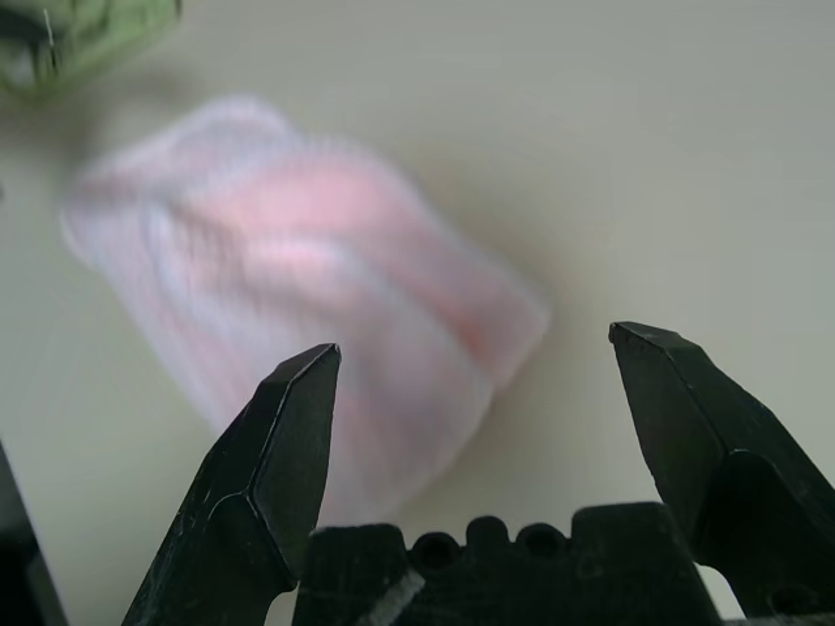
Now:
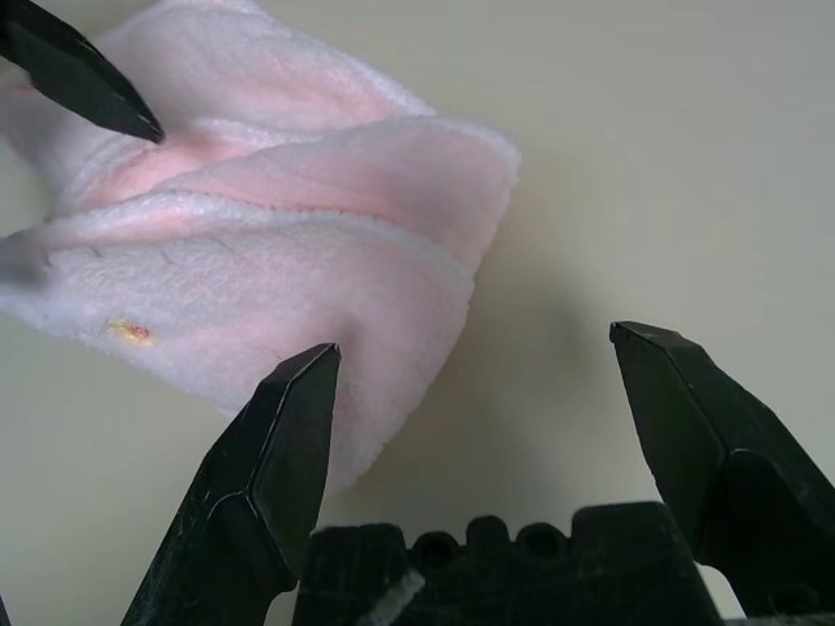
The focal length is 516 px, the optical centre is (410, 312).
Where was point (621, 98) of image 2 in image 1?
[578, 209]
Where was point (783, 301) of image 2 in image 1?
hidden
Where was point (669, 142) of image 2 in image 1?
[616, 252]
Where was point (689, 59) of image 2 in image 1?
[637, 174]
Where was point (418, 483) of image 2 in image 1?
hidden
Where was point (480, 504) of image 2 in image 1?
hidden
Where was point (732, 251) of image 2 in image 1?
hidden
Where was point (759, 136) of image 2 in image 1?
[692, 248]
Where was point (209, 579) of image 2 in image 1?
on the gripper
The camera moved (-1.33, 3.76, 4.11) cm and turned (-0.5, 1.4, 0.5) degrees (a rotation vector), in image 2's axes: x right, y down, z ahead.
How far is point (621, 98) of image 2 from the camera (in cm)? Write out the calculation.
In image 1: (578, 209)
Lens distortion: small
With the camera's turn undone = (578, 209) rotated by (0.5, -1.4, -0.5) degrees = (564, 204)
Parallax in y = 204 - 98 = 106 px
Pixels from centre = 204 - 312 = -108 px
Depth = (focal length * move down - pixels from centre * move ahead) / parallax = (516 * 3.76 - (-108) * 4.11) / 106 = (1940.16 - (-443.88)) / 106 = 2384.04 / 106 = 22.5 cm
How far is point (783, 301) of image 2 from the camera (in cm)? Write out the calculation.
In image 1: hidden, so can't triangulate
Estimated depth ~ 18.0 cm
